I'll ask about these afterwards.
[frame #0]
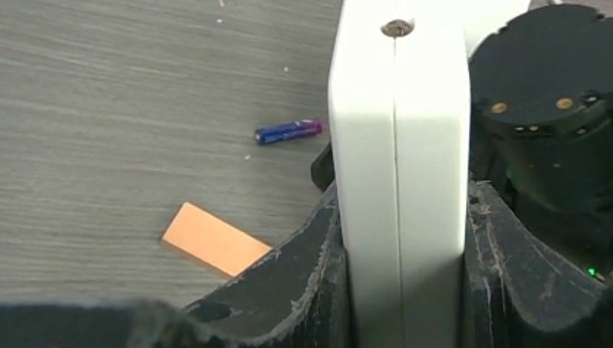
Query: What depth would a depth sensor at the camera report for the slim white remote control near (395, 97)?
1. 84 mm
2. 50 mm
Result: 1.
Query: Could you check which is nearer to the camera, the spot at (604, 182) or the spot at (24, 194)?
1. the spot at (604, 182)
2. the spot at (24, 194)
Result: 1.
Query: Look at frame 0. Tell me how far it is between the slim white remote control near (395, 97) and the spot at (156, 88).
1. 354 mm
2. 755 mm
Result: 1.
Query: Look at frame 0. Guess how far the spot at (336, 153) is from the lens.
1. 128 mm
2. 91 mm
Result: 2.
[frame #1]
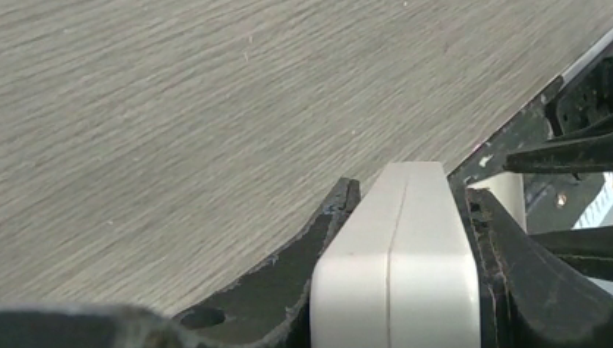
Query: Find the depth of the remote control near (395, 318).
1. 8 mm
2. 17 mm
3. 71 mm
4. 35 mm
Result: 3.
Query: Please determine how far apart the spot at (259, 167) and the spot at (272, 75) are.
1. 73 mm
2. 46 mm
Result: 2.
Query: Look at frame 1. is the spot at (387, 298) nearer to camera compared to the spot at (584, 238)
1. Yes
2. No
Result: 1.
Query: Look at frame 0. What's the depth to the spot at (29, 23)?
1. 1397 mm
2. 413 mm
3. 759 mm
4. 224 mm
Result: 2.
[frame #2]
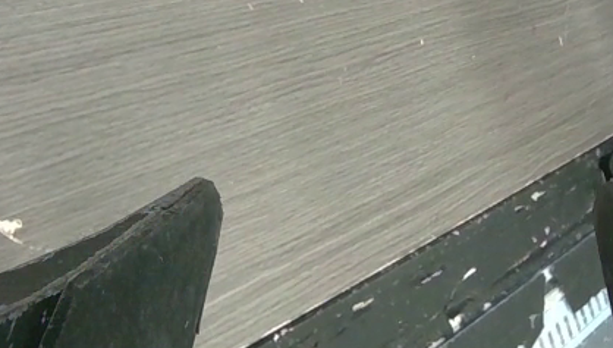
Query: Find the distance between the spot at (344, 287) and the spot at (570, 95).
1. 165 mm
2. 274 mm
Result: 2.
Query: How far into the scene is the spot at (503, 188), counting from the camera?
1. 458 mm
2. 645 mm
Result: 1.
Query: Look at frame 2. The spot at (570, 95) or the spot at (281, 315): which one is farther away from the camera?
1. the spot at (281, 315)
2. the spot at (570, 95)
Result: 2.
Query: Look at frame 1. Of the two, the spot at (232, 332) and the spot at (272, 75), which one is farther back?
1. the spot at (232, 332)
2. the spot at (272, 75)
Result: 2.
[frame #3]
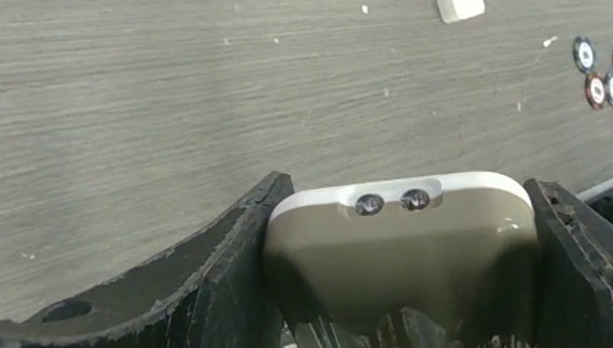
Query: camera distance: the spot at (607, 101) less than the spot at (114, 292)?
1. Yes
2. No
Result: 2.
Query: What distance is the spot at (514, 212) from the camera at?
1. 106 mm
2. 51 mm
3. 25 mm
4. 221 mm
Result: 1.
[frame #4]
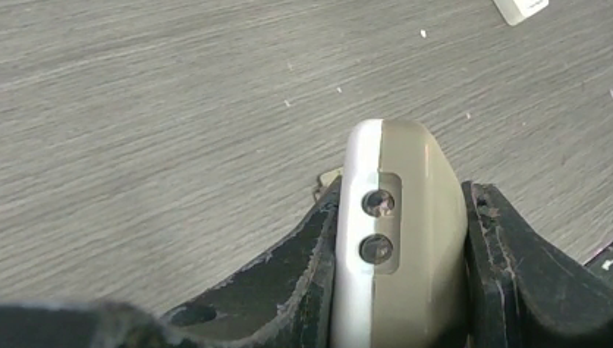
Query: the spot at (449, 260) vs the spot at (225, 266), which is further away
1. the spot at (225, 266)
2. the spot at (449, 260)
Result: 1.
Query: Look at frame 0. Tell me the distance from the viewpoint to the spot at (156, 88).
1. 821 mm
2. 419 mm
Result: 2.
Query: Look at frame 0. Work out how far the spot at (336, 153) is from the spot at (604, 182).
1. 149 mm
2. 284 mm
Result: 1.
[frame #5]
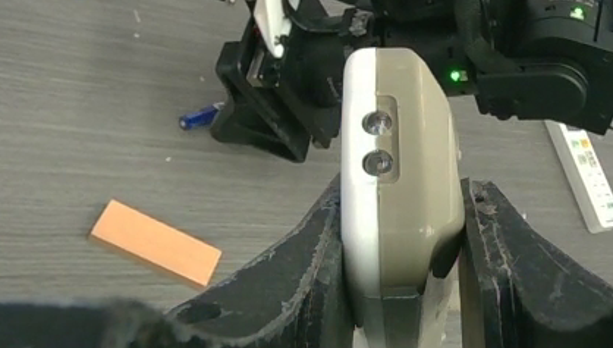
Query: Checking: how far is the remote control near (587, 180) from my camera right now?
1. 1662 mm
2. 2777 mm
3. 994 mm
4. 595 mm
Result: 4.
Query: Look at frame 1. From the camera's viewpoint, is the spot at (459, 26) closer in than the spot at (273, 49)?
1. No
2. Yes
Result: 1.
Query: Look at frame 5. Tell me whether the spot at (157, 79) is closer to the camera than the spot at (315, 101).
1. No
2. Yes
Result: 1.
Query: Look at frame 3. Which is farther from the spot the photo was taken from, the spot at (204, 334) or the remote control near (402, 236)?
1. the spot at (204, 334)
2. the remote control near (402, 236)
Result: 2.
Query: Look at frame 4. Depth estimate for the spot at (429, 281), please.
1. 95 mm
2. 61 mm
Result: 1.
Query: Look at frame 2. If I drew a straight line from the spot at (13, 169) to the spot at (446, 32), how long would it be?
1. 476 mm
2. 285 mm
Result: 2.
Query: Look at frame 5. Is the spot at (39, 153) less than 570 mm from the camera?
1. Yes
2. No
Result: 1.
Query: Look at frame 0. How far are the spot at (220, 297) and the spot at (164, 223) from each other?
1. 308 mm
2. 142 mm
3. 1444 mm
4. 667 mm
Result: 1.
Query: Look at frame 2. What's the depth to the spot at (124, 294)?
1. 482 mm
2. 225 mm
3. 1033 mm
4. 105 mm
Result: 4.
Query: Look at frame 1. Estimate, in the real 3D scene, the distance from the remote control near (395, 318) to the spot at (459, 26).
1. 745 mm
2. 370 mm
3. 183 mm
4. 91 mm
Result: 2.
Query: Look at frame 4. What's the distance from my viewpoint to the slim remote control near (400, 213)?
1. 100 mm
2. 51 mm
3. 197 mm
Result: 1.
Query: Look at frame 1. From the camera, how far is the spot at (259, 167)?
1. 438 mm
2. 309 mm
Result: 2.
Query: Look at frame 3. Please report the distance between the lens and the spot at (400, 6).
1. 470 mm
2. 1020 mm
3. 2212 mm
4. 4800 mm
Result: 1.
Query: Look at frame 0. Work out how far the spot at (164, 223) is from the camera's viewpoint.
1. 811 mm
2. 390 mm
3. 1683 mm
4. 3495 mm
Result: 2.
